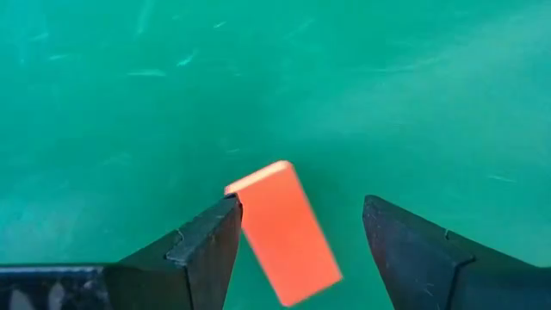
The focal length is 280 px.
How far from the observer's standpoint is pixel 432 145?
5.65 inches

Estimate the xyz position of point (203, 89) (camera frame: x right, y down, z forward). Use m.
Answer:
(-0.033, -0.031, 0.124)

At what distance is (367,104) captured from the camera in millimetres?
136

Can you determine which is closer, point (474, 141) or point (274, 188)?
point (274, 188)

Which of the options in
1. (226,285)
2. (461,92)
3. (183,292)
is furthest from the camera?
(461,92)

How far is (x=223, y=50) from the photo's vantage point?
0.12 meters

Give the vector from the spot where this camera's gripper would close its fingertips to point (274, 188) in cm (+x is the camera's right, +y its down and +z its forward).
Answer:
(-1.2, -0.6, 1.2)

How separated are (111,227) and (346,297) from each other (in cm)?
12.5

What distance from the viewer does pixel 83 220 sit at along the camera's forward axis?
124 mm

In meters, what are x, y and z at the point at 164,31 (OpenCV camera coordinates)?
(-0.049, -0.054, 0.119)

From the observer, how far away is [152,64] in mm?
120

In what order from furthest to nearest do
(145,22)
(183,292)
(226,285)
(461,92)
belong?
(461,92), (145,22), (226,285), (183,292)

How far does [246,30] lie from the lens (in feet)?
0.41

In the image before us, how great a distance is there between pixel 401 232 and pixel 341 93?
7.6cm

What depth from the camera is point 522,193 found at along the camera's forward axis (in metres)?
0.16

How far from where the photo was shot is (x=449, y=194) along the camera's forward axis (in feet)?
0.50

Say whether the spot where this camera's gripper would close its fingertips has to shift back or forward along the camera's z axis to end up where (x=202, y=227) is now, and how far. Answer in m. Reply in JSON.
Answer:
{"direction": "back", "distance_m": 0.034}

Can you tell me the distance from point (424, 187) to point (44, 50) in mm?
187

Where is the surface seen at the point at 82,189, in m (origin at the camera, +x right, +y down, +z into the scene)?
(-0.086, 0.014, 0.122)

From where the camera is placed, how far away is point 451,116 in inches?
5.60

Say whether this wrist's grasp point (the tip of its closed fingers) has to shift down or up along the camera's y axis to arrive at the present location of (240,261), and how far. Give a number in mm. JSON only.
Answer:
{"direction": "down", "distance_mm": 33}

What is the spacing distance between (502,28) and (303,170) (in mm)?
125

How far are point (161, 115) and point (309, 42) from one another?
0.07m

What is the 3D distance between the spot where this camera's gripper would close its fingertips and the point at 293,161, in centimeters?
3.1

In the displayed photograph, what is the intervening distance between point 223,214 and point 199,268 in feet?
0.07

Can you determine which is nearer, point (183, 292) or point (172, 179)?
point (183, 292)

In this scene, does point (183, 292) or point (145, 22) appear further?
point (145, 22)
